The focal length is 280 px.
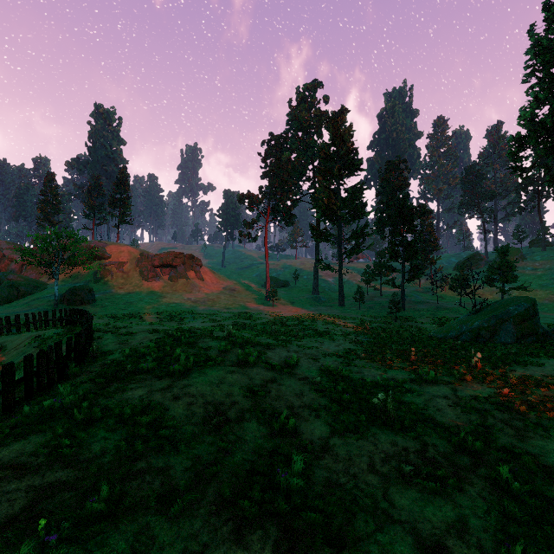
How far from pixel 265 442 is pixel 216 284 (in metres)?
51.5

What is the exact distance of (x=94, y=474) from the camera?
472 cm

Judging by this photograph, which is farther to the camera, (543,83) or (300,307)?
(300,307)

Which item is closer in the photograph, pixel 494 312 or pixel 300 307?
pixel 494 312

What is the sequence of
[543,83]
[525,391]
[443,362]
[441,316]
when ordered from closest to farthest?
[525,391]
[443,362]
[543,83]
[441,316]

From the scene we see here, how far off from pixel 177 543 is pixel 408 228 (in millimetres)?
40850

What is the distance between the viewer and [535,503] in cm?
466

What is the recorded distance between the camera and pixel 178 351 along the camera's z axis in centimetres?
974

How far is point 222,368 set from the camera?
905 centimetres

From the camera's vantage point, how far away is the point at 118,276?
49.2 m

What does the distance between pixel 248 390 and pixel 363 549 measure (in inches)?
190

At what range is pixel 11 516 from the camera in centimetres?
395

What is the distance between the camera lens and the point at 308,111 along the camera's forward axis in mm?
55969

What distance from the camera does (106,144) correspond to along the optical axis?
77.2 m

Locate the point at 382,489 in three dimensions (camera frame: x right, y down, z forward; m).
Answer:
(1.93, 3.91, 5.09)

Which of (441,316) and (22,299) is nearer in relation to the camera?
(441,316)

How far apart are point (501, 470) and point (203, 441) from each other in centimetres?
579

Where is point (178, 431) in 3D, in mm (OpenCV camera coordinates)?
(-2116, 3327, 5965)

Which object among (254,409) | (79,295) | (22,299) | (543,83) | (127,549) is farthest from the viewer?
(22,299)

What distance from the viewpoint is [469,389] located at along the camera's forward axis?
10.2 m

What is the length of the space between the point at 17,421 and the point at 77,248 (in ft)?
117

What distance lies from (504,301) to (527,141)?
1512 centimetres

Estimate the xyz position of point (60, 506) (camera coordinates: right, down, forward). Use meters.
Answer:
(-3.24, 3.43, 4.14)
